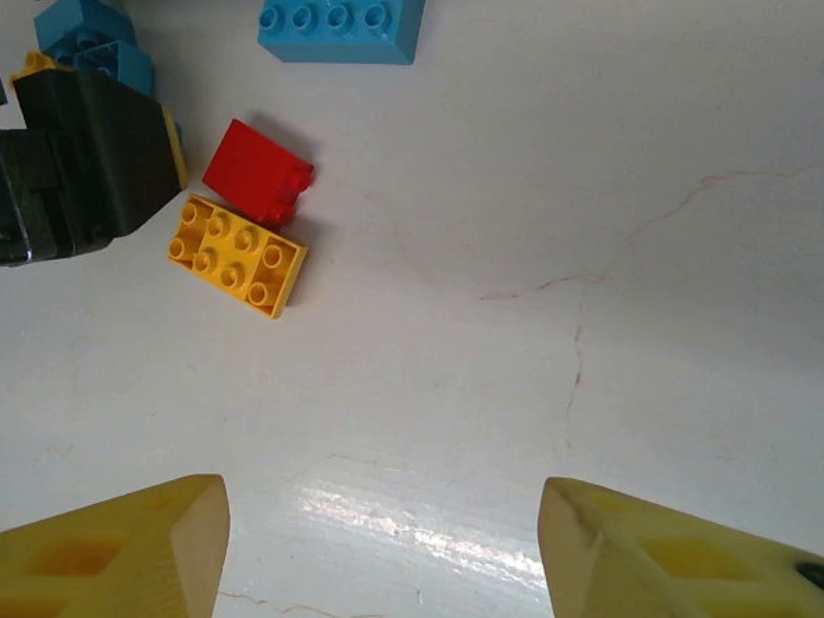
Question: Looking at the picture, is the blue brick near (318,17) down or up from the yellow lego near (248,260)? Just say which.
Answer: up

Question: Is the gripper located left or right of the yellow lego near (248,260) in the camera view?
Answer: right

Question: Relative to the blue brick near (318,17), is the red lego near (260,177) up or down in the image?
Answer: down

